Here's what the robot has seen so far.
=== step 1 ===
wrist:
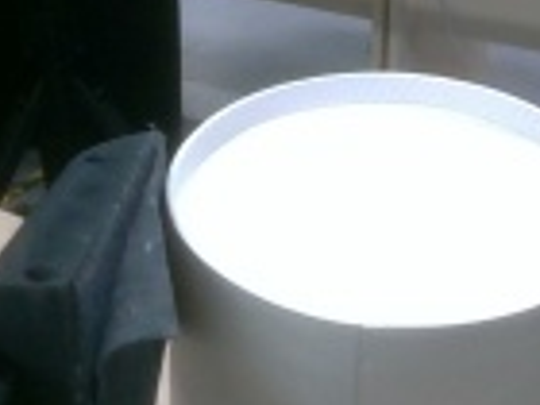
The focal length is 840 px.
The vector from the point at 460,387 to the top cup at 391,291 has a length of 1.1 centimeters.
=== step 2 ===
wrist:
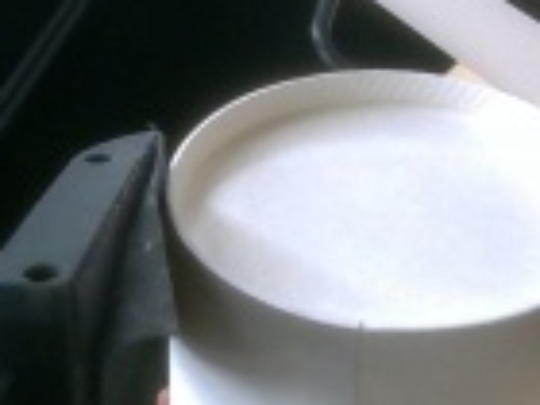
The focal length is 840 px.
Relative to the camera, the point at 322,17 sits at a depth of 26.6 centimeters.
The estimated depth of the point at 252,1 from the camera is 151.5 centimeters.
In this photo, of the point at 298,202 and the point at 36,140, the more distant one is the point at 36,140.
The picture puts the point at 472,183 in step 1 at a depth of 9.6 centimeters.
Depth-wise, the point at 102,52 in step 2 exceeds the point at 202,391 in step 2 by 133.4 centimeters.
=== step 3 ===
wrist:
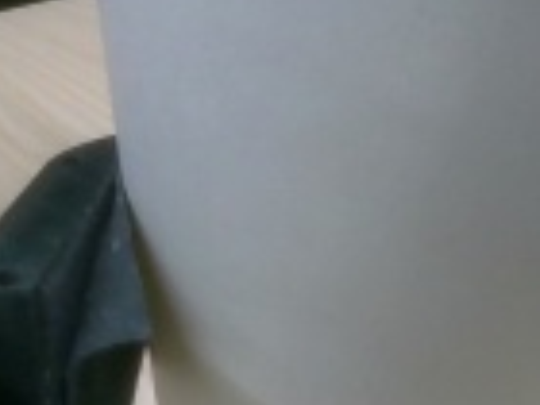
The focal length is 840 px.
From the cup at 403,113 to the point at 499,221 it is 1.2 centimeters.
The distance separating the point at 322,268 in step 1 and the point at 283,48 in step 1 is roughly 226.4 centimeters.
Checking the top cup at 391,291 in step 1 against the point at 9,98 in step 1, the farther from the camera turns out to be the point at 9,98 in step 1.
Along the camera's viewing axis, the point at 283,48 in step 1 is 230.5 centimeters out.
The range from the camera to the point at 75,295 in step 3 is 7.1 centimeters.
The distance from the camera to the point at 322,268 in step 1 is 8.4 centimeters.
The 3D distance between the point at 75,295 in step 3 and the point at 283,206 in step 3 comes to 2.0 centimeters.
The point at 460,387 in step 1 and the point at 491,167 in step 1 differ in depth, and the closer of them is the point at 460,387 in step 1.
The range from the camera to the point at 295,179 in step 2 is 10.2 centimeters.
